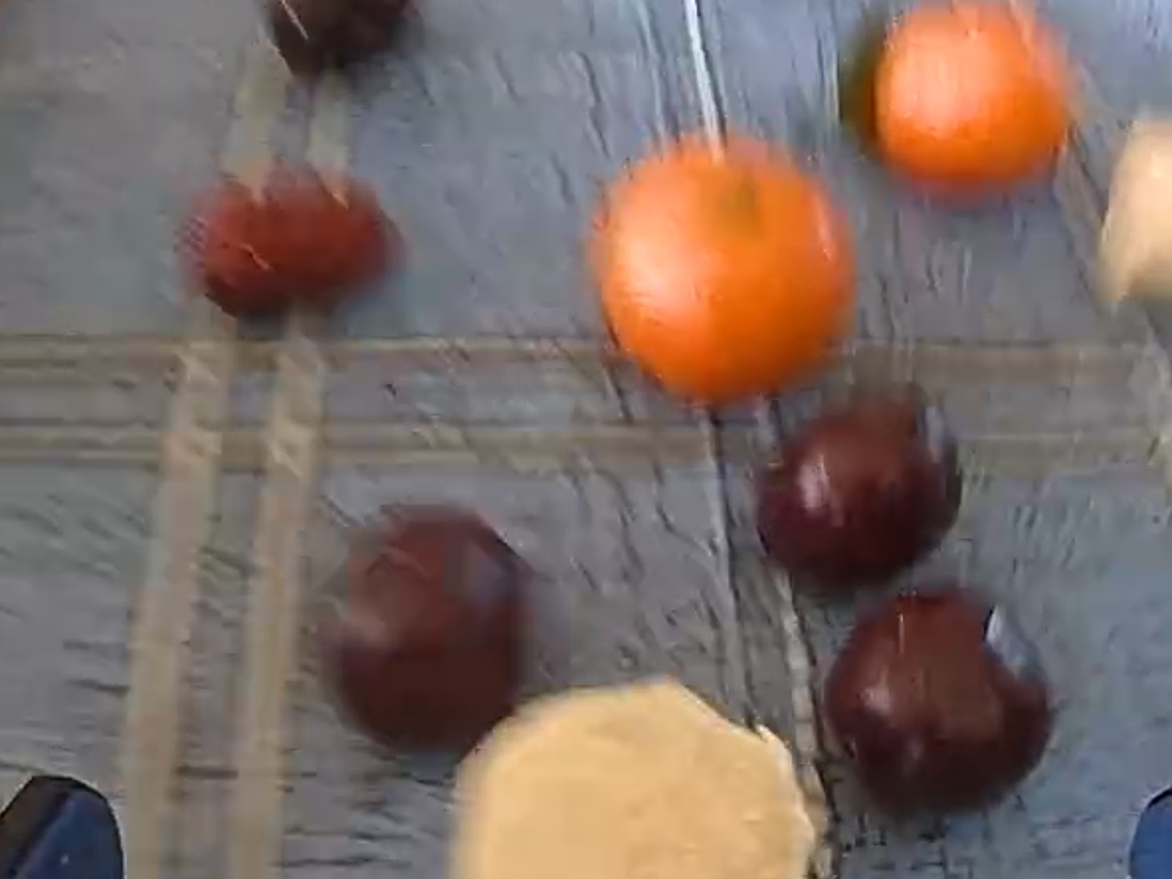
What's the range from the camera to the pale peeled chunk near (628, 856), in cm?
Approximately 11.3 cm
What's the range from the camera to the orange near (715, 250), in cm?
Approximately 16.6 cm
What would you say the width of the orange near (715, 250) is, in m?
Approximately 0.037 m
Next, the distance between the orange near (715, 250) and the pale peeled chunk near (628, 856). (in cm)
Approximately 8.6 cm
